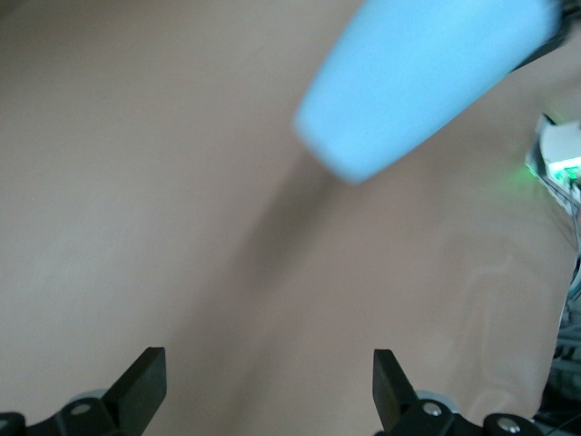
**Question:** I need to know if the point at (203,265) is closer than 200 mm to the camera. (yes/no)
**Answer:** No.

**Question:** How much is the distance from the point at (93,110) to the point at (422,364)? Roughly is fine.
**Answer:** That's roughly 665 mm.

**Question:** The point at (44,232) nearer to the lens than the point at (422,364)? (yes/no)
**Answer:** Yes.

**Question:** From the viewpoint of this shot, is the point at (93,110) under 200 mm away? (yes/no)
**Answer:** No.

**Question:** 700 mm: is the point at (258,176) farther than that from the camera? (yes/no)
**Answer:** No.

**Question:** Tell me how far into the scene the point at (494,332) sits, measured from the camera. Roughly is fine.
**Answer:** The camera is 721 mm from the point at (494,332).

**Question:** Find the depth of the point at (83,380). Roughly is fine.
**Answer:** Roughly 416 mm from the viewpoint.

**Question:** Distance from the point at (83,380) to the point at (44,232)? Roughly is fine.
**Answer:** ~183 mm

